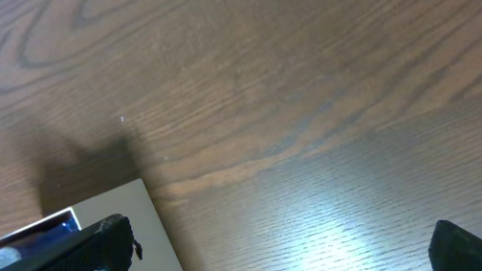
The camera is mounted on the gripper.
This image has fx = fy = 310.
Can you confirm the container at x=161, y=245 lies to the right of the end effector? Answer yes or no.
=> no
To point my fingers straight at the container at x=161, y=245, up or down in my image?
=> down
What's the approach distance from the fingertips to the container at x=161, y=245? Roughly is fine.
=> 195 millimetres
